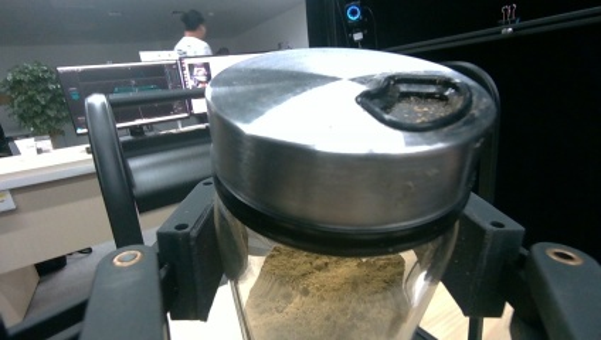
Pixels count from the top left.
1. Compute the depth of the jar at column 340, row 184 in camera coordinates. Report lengths in cm. Round it.
5
2. Compute the depth of the surface at column 455, row 155 in camera coordinates. Report lengths in cm. Round it.
5
3. Compute the depth of the surface at column 19, row 237 in camera coordinates. Report lengths in cm. Round it.
124
4. Compute the depth of the surface at column 519, row 267 in camera coordinates. Report lengths in cm. Round it.
7
5. Compute the depth of the surface at column 506, row 244 in camera coordinates. Report lengths in cm. Round it.
7
